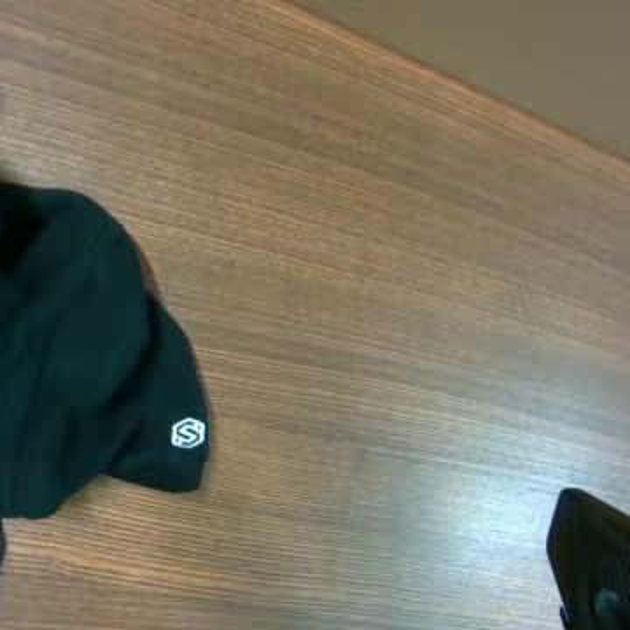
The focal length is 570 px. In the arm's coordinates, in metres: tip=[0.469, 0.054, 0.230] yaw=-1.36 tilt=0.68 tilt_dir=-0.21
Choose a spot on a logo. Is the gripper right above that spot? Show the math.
Logo: pixel (188, 429)
Going straight down, the gripper lands at: (148, 438)
Error right in the image: about 0.021 m
Error up in the image: about 0.005 m
Image right, in the arm's axes = (cos(yaw), sin(yaw)) = (cos(-1.36), sin(-1.36)) = (0.209, -0.978)
Image up, in the arm's axes = (-sin(yaw), cos(yaw)) = (0.978, 0.209)
Move = error right * image right + error up * image up = 0.021 * (0.209, -0.978) + 0.005 * (0.978, 0.209) = (0.009, -0.019) m
Goal = tip + move = (0.469, 0.054) + (0.009, -0.019) = (0.478, 0.035) m
Distance to move = sqrt(0.009^2 + (-0.019)^2) = 0.021 m
Lined up (within 0.02 m)? 0.021 >= 0.02, so no
